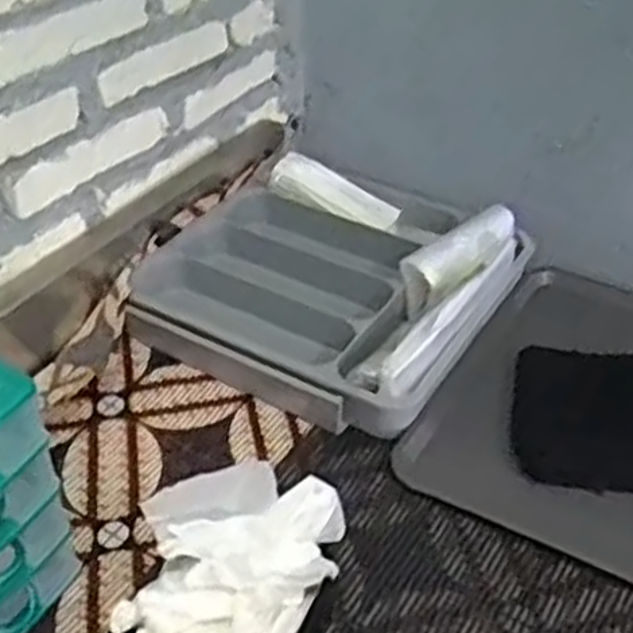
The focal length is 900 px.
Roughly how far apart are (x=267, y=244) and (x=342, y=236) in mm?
90

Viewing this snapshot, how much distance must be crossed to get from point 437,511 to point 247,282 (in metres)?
0.336

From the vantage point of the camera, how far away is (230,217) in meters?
1.068

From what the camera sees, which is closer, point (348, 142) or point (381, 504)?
point (381, 504)

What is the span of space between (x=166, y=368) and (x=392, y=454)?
26.3 cm

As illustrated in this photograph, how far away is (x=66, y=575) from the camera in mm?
725

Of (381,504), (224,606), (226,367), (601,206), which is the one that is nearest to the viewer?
(224,606)

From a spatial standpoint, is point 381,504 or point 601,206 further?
point 601,206

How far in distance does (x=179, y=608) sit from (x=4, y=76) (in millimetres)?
483

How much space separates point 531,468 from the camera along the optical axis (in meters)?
0.784

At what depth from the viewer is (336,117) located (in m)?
1.270

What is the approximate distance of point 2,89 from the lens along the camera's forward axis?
802mm

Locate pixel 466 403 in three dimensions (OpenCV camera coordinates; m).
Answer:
(0.158, 0.092, 0.949)

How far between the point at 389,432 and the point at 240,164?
0.457m

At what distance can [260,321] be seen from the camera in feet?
3.139

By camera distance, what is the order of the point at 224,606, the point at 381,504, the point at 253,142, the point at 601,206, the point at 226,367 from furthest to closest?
the point at 601,206, the point at 253,142, the point at 226,367, the point at 381,504, the point at 224,606

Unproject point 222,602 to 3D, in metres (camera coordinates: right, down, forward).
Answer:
(-0.062, 0.190, 0.607)

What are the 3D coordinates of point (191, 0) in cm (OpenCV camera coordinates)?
(-13.2, -33.6, 96.1)

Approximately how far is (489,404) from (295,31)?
0.539 metres

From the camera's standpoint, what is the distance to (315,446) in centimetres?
83.8

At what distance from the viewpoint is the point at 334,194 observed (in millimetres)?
1076

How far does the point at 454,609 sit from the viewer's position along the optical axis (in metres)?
0.701

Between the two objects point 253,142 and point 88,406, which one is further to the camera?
point 253,142
